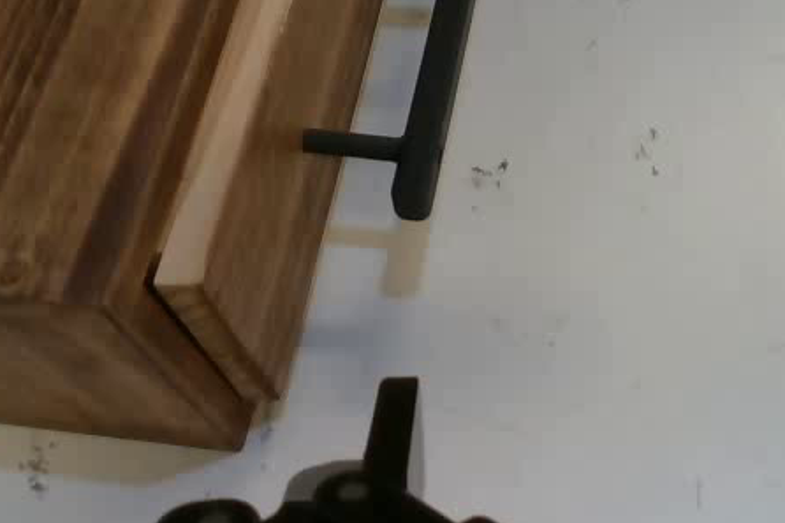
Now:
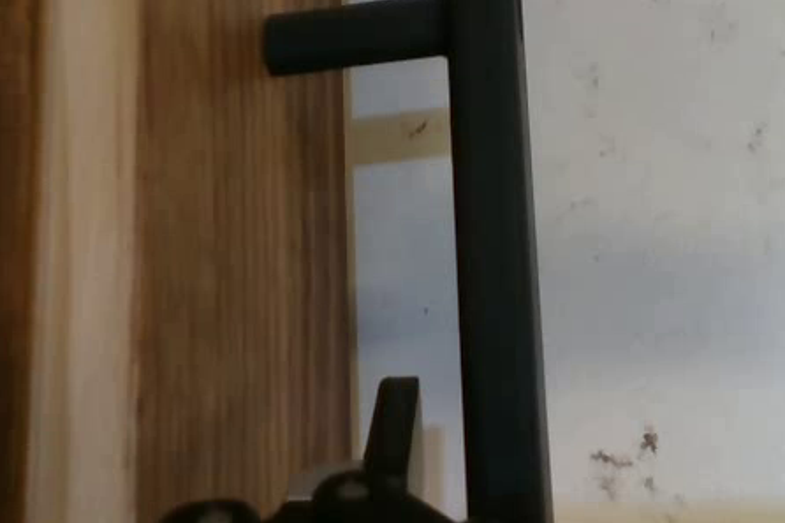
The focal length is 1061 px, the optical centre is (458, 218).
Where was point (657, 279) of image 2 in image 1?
[526, 97]
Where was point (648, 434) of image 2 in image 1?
[503, 161]
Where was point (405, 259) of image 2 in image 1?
[397, 70]
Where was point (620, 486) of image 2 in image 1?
[482, 182]
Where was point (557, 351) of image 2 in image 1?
[466, 120]
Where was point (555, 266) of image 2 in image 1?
[475, 84]
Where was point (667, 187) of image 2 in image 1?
[542, 59]
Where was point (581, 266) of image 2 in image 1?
[489, 86]
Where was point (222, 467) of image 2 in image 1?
[312, 40]
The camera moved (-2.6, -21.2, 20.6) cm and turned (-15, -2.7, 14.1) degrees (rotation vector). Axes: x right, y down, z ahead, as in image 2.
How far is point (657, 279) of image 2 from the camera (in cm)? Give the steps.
Match in image 1: (526, 97)
Lens distortion: small
With the camera's turn undone = (526, 97) rotated by (15, 2.7, -14.1) degrees = (513, -219)
Disparity in y = -219 - 279 = -498 px
Pixels from centre = -219 - 218 = -437 px
Depth = (focal length × move down - pixels from centre × move ahead) / disparity = (1061 × (-21.2) - (-437) × 20.6) / (-498) = (-22493.2 - (-9002.2)) / (-498) = -13491 / (-498) = 27.1 cm
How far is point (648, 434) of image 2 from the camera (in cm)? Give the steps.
Match in image 1: (503, 161)
Lens distortion: small
With the camera's turn undone = (503, 161) rotated by (15, 2.7, -14.1) degrees = (505, -142)
Disparity in y = -142 - 434 = -576 px
Pixels from centre = -142 - 218 = -360 px
Depth = (focal length × move down - pixels from centre × move ahead) / disparity = (1061 × (-21.2) - (-360) × 20.6) / (-576) = (-22493.2 - (-7416)) / (-576) = -15077.2 / (-576) = 26.2 cm
